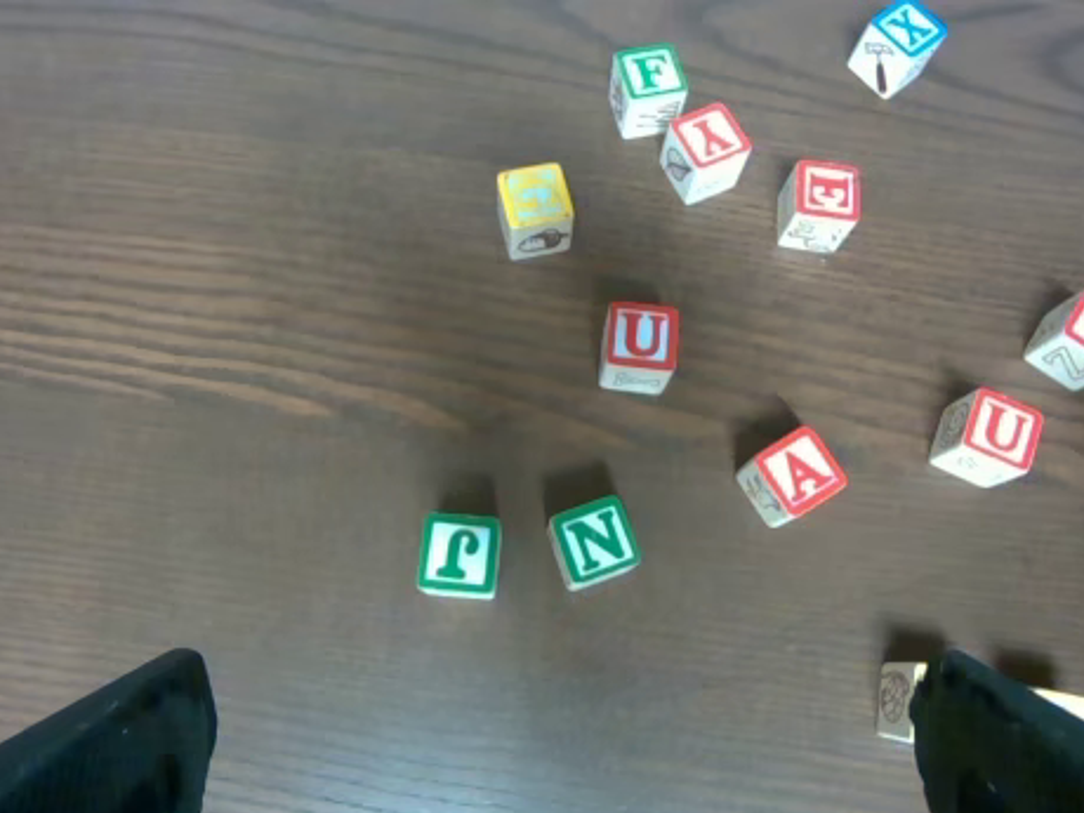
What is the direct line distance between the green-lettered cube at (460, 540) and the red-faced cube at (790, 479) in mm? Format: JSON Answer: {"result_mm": 137}
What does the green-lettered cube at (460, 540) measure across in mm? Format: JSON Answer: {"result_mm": 30}
